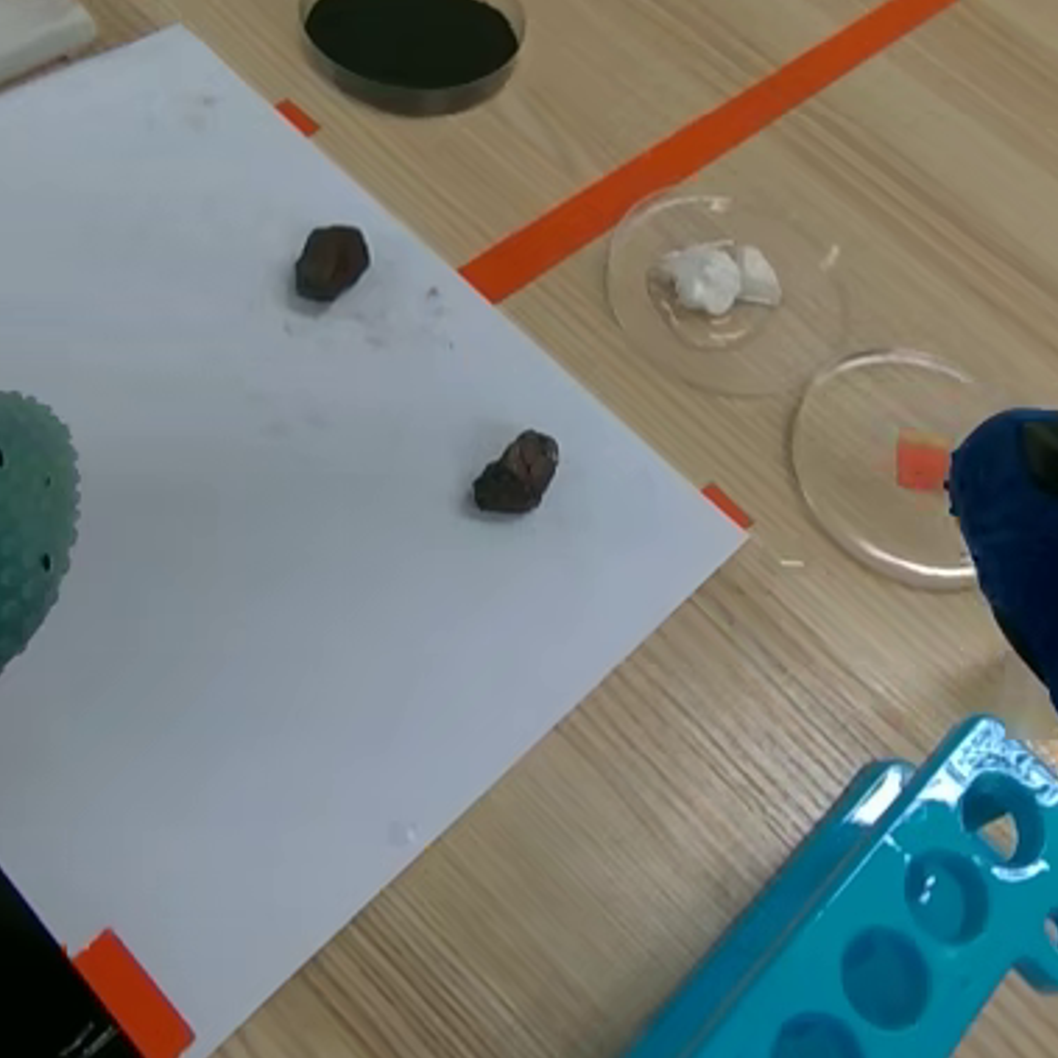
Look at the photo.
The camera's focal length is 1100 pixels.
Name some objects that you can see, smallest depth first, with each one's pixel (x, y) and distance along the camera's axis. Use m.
- dark brown rock: [520, 475]; 0.326 m
- dark brown rock: [330, 261]; 0.359 m
- clear petri dish: [875, 434]; 0.381 m
- clear petri dish: [746, 353]; 0.390 m

